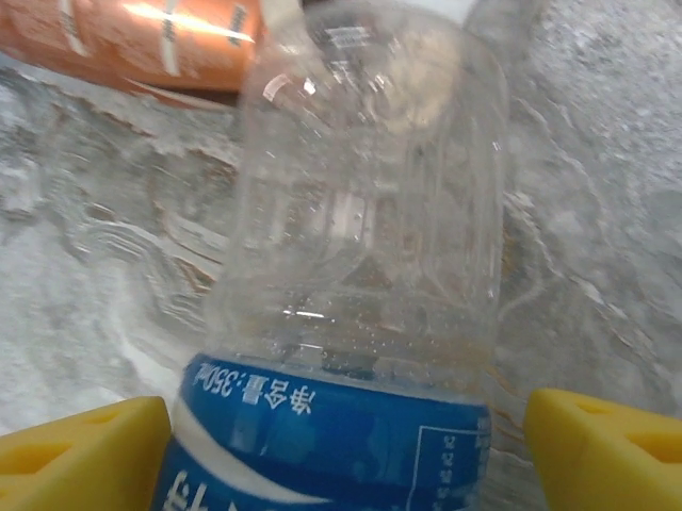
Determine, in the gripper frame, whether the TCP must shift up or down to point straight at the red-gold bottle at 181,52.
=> Up.
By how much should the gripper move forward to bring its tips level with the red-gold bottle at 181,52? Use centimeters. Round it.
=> Roughly 6 centimeters.
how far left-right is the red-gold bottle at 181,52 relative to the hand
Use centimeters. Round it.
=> 5 centimeters to the left.
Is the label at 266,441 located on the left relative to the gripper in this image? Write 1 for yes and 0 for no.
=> 1
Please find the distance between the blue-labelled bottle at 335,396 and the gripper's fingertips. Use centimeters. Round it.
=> Roughly 3 centimeters.
